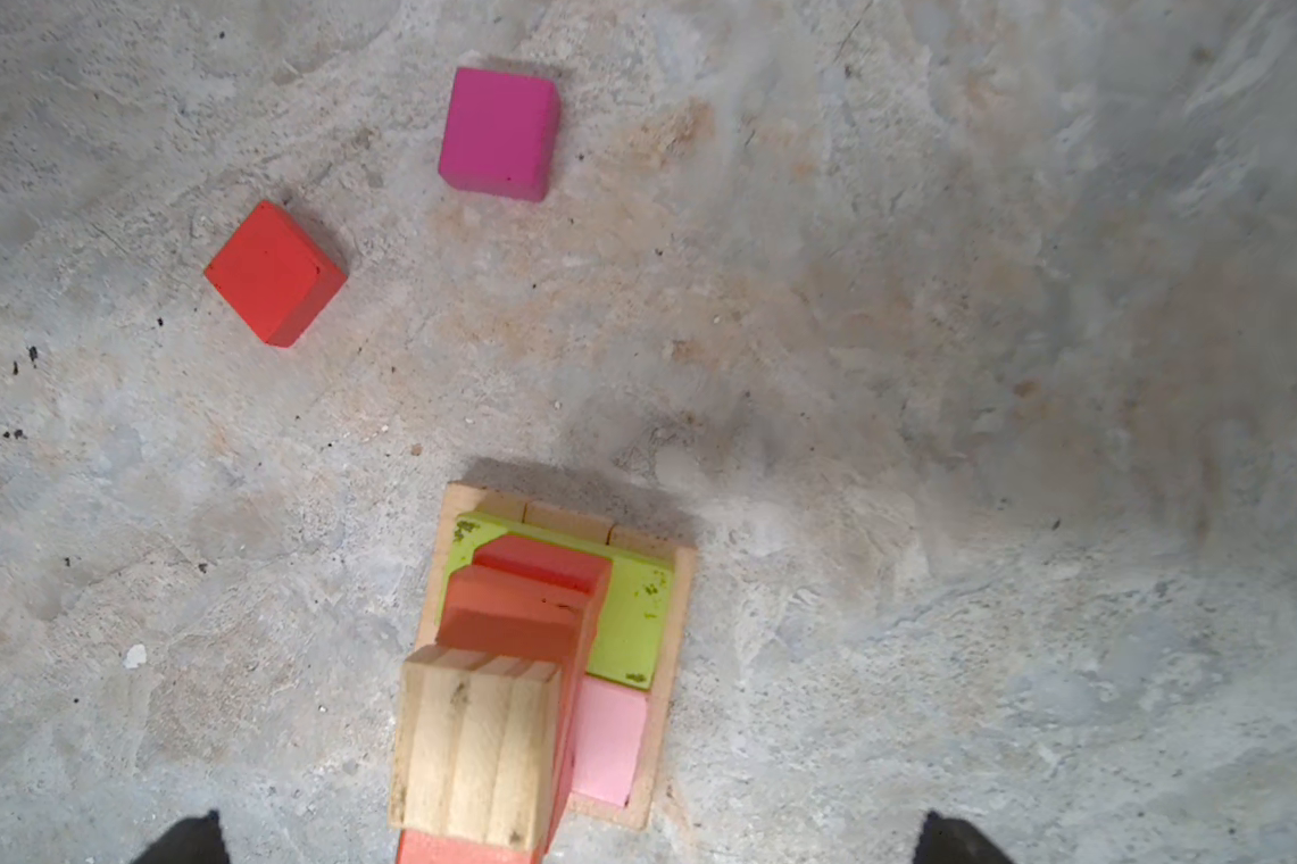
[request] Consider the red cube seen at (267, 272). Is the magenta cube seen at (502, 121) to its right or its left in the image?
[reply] Right.
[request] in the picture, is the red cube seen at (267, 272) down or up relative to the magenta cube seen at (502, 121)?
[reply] Down.
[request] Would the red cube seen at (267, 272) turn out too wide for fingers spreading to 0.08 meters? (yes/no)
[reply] No.
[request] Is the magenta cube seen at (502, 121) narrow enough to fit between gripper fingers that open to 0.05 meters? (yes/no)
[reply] Yes.
